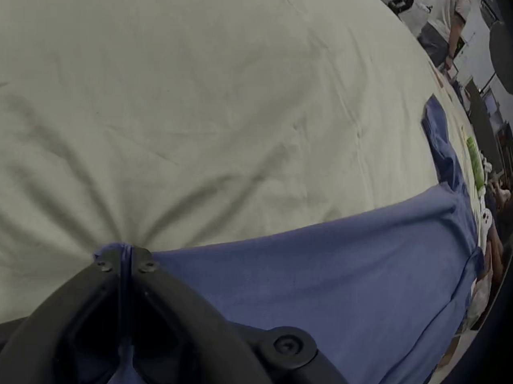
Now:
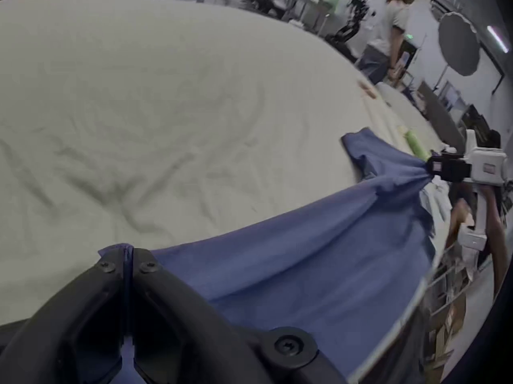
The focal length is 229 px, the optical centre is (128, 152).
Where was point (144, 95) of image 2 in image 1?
[203, 23]
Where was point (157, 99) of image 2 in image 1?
[225, 33]
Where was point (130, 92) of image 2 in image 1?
[179, 17]
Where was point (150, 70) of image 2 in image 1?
out of view
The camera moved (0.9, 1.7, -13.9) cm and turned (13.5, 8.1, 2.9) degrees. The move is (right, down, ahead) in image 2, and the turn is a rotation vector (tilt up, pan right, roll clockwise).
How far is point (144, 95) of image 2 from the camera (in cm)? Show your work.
Same point in image 1: (203, 23)
Lens distortion: too large to triangulate
Estimated depth ≈ 33.4 cm
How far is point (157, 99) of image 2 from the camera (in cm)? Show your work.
Same point in image 1: (225, 33)
Lens distortion: too large to triangulate
Estimated depth ≈ 33.0 cm
